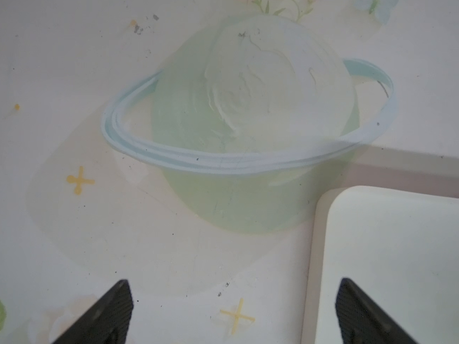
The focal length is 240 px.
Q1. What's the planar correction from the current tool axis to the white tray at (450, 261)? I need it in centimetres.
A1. 20.9 centimeters to the right / 10.0 centimeters down

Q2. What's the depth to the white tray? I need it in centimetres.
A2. 23.2 centimeters

